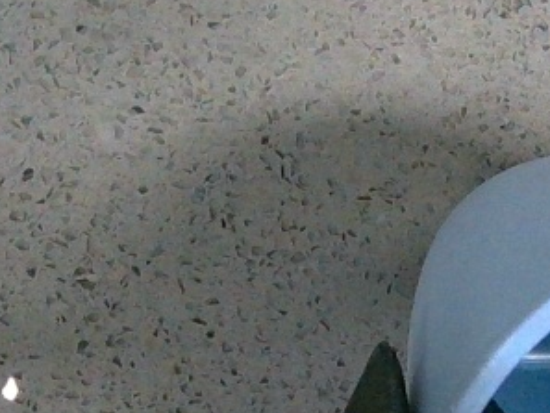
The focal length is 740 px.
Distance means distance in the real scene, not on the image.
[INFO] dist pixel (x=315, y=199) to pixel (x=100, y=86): 58 mm
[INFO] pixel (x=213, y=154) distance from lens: 183 mm
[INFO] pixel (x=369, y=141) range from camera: 187 mm
